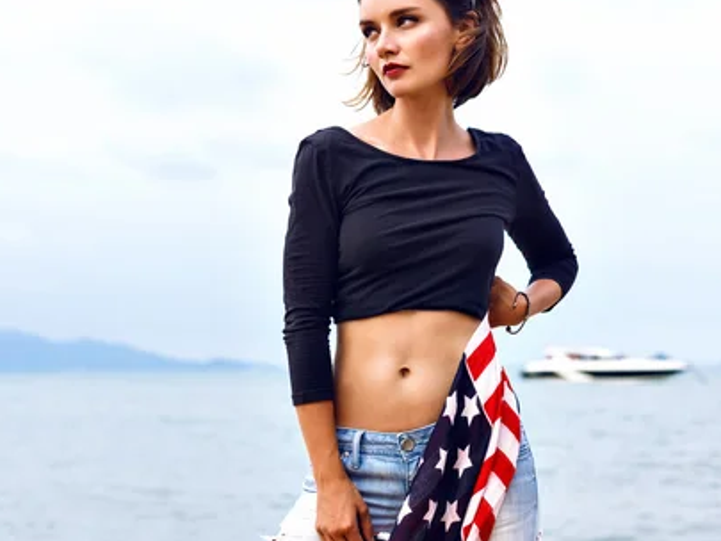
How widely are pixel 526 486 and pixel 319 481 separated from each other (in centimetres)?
43

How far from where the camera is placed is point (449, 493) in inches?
96.9

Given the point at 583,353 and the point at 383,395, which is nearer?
the point at 383,395

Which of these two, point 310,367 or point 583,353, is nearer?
point 310,367

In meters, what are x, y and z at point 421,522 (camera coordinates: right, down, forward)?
(0.11, 0.47, 2.43)

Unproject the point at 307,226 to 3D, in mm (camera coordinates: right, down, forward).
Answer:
(-101, -82, 2451)

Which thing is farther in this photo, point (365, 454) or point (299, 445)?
point (299, 445)

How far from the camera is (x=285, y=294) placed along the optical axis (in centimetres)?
247

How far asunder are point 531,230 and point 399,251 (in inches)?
23.8

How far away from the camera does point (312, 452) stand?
243 centimetres

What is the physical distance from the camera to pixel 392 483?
246 centimetres

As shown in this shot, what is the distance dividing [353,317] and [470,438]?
1.06 feet

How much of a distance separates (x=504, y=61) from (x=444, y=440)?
0.82 m

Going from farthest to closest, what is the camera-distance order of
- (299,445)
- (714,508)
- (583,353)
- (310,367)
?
1. (583,353)
2. (299,445)
3. (714,508)
4. (310,367)

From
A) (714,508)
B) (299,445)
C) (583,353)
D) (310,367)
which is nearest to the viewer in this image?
(310,367)

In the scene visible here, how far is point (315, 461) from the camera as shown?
2.43 m

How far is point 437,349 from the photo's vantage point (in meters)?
2.50

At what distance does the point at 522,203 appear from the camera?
2886 millimetres

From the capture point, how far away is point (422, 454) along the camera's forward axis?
245 centimetres

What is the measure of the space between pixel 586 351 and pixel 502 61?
6848 cm

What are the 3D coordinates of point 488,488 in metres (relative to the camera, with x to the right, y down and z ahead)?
(0.25, 0.42, 2.50)

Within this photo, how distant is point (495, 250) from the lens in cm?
262

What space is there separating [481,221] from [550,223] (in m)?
0.45
